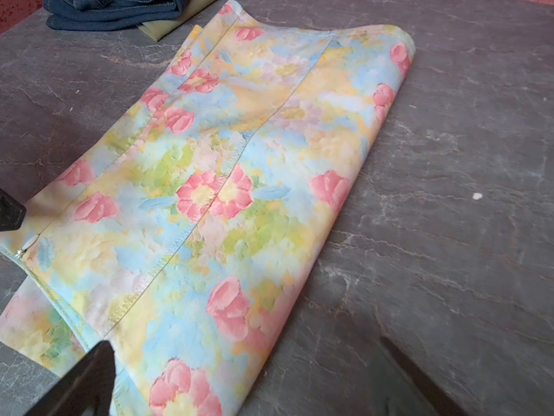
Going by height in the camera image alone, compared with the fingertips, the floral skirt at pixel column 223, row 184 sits higher.
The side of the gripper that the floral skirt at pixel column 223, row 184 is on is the left.
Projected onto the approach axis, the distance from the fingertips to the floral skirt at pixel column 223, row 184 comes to 0.164 m.
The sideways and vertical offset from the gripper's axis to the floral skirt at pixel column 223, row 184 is 0.014 m to the left and 0.023 m down.
